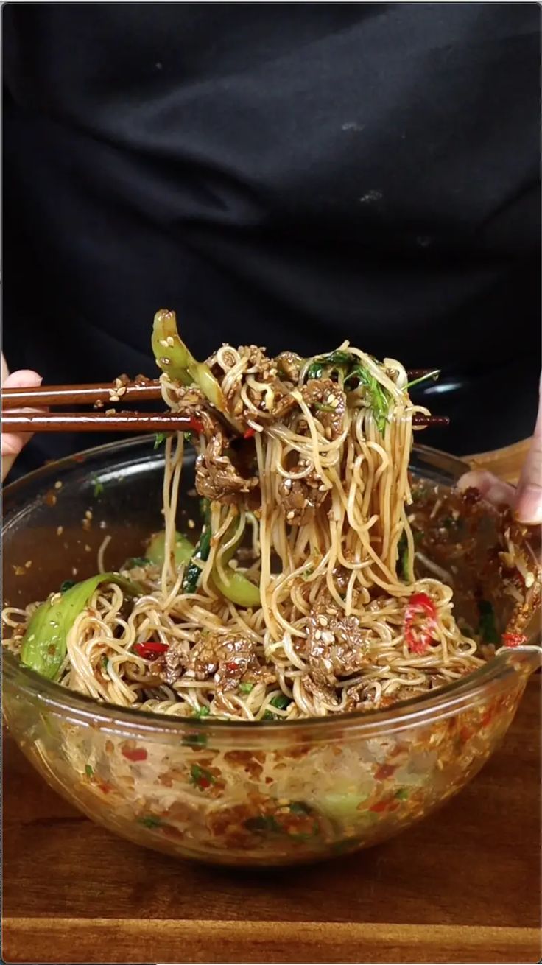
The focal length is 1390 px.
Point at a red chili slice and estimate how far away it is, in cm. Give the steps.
Location: (421, 634)
Edges: (417, 653), (421, 594)
Span in pixels = sqrt((421 - 417)**2 + (653 - 594)**2) = 59 px
Physical span ~ 2.6 cm
Depth = focal length * physical span / span in pixels = 1390 * 2.6 / 59 = 61.3 cm
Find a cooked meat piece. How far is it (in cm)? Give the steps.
Location: (217, 661)
Edges: (164, 657), (274, 672)
Span in pixels = sqrt((274 - 164)**2 + (672 - 657)**2) = 111 px
Physical span ~ 4.8 cm
Depth = focal length * physical span / span in pixels = 1390 * 4.8 / 111 = 60.1 cm
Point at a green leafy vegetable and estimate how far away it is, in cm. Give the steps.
Location: (61, 622)
Edges: (22, 663), (111, 573)
Span in pixels = sqrt((111 - 22)**2 + (663 - 573)**2) = 127 px
Physical span ~ 5.5 cm
Depth = focal length * physical span / span in pixels = 1390 * 5.5 / 127 = 60.2 cm
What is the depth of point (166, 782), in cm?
53.4
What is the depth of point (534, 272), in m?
0.771
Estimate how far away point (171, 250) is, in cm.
77.4
